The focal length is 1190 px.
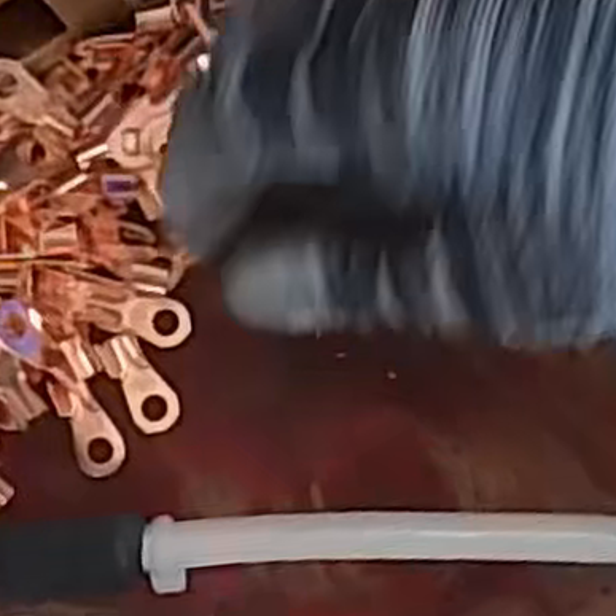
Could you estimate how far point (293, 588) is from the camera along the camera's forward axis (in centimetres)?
28.0

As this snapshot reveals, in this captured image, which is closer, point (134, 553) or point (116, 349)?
point (134, 553)

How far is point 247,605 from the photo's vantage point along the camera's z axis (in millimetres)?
278

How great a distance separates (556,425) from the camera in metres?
0.277

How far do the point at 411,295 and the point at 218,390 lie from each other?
0.283ft

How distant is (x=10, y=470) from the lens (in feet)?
0.928

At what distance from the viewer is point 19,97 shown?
10.95 inches

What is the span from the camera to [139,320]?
0.283m

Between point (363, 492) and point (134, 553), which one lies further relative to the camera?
point (363, 492)

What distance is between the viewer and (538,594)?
27.4cm

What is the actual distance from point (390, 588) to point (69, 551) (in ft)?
0.297

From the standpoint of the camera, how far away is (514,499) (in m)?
0.277

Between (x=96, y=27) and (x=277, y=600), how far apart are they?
138 mm

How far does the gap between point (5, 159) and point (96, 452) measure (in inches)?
2.80

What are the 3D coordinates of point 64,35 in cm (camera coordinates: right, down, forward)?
(-5.5, -6.1, 27.4)

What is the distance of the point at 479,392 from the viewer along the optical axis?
0.918ft

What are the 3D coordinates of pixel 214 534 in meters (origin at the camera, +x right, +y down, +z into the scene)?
(-0.018, 0.043, 0.224)

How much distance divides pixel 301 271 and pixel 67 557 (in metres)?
0.068

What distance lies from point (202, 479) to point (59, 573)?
0.069 metres

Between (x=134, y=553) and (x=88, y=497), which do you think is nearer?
(x=134, y=553)

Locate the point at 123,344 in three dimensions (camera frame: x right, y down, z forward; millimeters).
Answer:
(-44, 9, 282)
